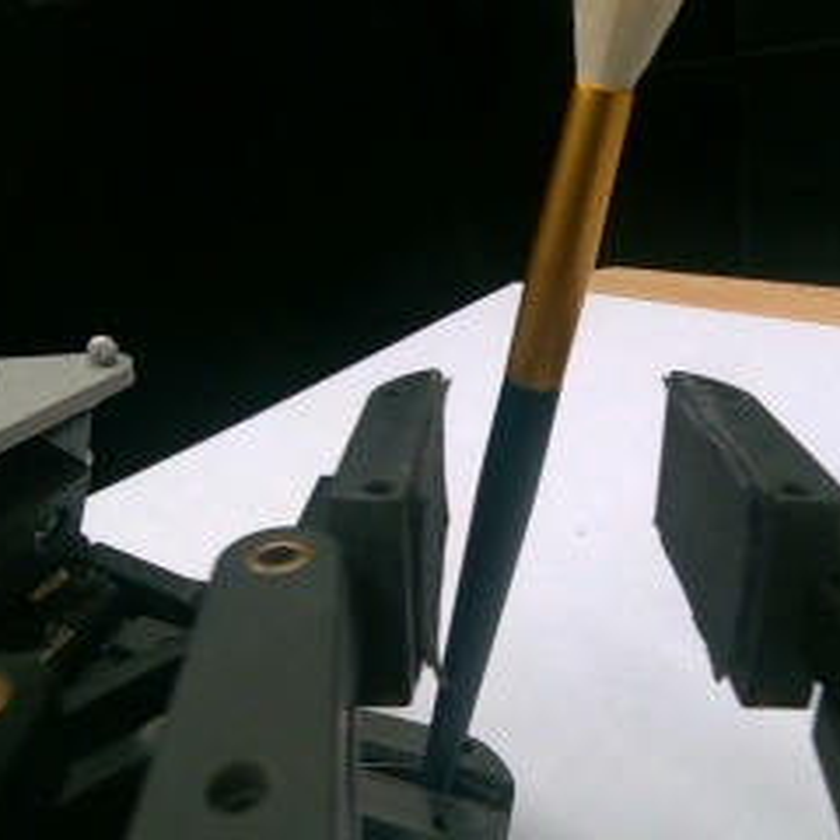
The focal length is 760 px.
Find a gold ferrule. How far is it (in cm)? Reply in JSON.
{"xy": [582, 180], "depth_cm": 8.3}
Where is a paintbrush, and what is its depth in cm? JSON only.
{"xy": [603, 96], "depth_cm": 8.0}
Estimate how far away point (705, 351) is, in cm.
44.1
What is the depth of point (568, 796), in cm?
21.2
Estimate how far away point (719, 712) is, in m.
0.225
